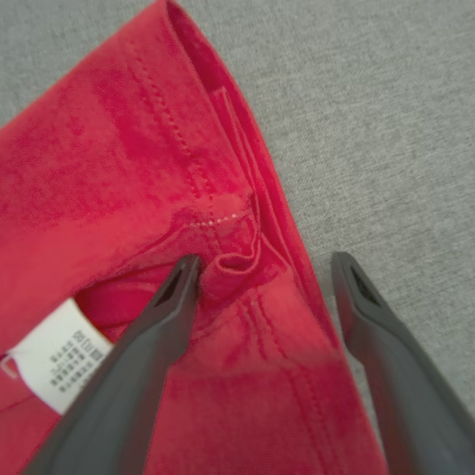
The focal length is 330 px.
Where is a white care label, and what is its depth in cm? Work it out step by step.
Position in the image: (57, 356)
Edge pixels: (30, 388), (95, 328)
Apparent size = sqrt((95 - 30)^2 + (388 - 328)^2) = 88 px
Real size ≈ 2.5 cm
Depth = focal length * real size / apparent size = 330 * 2.5 / 88 = 9.4 cm
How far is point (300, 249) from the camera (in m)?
0.101
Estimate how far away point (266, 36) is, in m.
0.122
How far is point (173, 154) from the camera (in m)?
0.100
